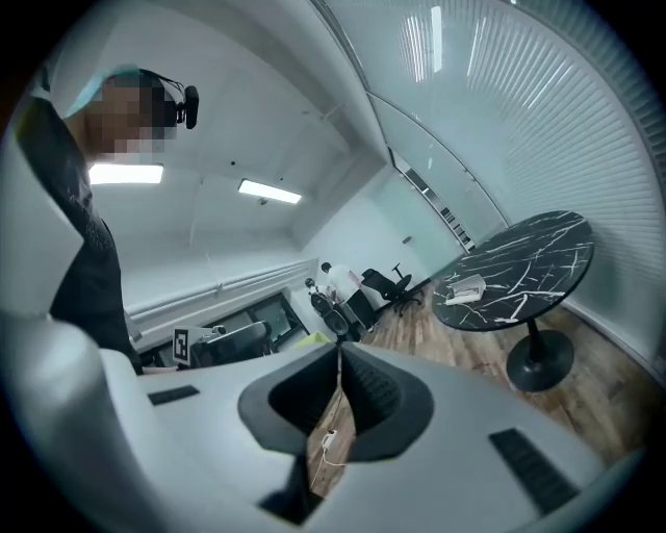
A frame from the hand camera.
1. Quick sanity check: pixel 382,292 more than 1 m out from the camera?
Yes.
2. Compared with pixel 402,319, is pixel 204,303 closer to the camera?
Yes.
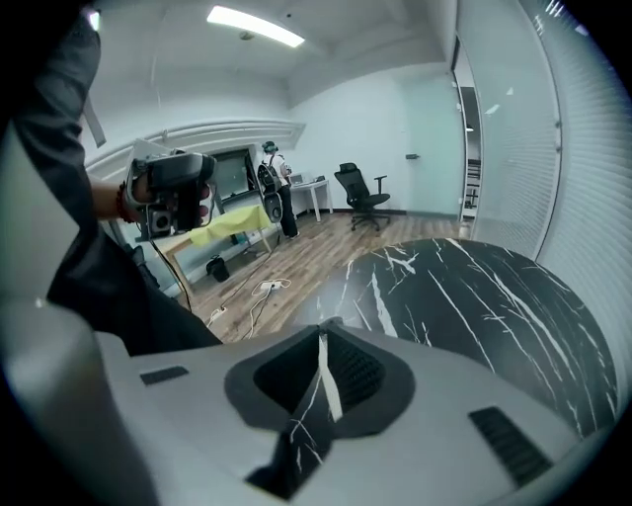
3. Quick sanity check: pixel 204,268 more than 1 m out from the camera?
Yes.
4. Compared with pixel 273,261, is pixel 342,218 closer to the camera?
No.
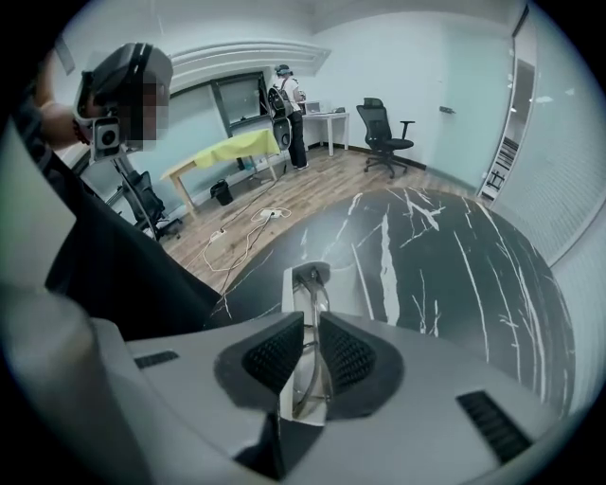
5. Quick sanity check: pixel 333,152 more than 5 m out from the camera?
No.
6. Compared with pixel 193,192, is pixel 343,188 closer to the camera?
Yes.
